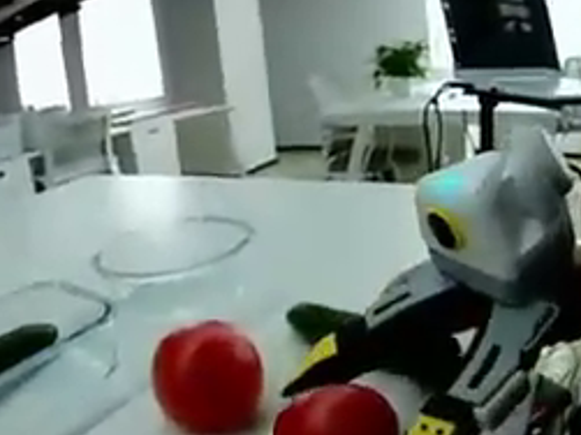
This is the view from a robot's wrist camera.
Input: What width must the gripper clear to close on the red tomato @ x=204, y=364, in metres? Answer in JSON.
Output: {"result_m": 0.070}
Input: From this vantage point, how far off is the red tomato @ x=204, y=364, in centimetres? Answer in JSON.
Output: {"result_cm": 29.4}
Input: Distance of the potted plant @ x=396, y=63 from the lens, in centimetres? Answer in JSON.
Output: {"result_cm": 270.7}
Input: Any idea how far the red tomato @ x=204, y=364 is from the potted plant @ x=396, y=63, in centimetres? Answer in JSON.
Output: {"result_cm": 276.1}
